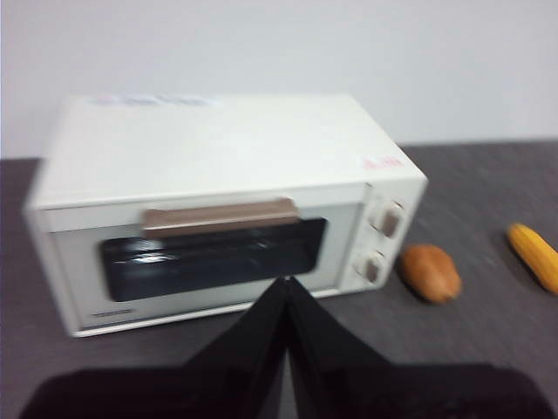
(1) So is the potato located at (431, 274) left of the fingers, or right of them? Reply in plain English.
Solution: Relative to my fingers, the potato located at (431, 274) is on my right.
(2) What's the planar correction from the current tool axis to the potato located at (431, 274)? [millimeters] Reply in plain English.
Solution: In the gripper's frame, pointing the fingers straight at the potato located at (431, 274) calls for a shift of 187 mm to the right and 187 mm down.
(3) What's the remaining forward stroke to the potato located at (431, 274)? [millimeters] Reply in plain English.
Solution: Measured along the approach axis, the fingertips are short of the potato located at (431, 274) by 347 mm.
